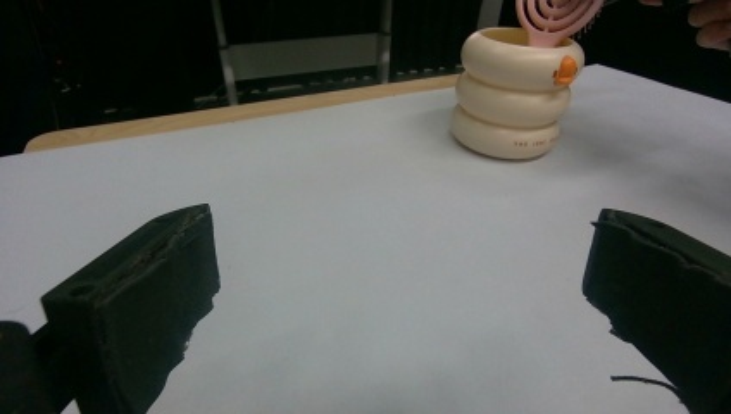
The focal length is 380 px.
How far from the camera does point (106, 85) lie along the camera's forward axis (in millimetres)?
1558

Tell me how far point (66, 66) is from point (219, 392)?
1841mm

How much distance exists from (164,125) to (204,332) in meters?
0.33

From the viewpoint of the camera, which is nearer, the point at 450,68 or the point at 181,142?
the point at 181,142

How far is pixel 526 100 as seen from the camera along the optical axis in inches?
12.24

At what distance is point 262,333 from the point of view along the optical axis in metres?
0.19

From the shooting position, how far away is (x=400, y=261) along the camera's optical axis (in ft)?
0.78

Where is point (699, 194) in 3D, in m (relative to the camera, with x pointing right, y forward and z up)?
(0.282, 0.314, 0.011)

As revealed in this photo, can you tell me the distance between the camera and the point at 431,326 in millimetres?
200

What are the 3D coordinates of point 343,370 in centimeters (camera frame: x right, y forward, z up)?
(-1.0, 17.8, -7.8)

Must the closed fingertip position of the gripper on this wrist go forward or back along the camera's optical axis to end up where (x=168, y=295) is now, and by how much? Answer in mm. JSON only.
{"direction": "back", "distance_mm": 45}

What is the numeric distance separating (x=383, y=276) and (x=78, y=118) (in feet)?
5.52

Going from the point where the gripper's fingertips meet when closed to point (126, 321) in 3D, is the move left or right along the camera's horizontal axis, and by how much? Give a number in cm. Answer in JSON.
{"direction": "left", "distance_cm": 4.7}

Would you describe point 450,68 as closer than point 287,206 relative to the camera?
No

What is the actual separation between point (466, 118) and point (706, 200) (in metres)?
0.21

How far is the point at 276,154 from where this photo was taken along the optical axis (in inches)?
13.65

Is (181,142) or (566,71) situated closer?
(566,71)

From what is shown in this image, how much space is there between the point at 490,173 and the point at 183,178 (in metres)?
0.26

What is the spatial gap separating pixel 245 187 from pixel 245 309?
12.4 centimetres

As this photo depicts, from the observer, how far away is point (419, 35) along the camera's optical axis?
229.0cm

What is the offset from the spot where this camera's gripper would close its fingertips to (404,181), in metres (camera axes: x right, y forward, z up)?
(0.023, 0.201, 0.029)

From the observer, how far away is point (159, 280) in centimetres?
6.6

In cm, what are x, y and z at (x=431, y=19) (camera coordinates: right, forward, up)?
(40.1, 226.0, 113.8)

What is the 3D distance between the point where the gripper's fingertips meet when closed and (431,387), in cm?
9.8

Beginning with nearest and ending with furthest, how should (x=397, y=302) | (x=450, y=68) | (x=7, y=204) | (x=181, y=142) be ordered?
(x=397, y=302) → (x=7, y=204) → (x=181, y=142) → (x=450, y=68)

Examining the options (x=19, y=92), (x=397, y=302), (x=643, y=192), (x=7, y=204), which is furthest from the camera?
(x=19, y=92)

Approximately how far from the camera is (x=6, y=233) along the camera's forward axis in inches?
9.77
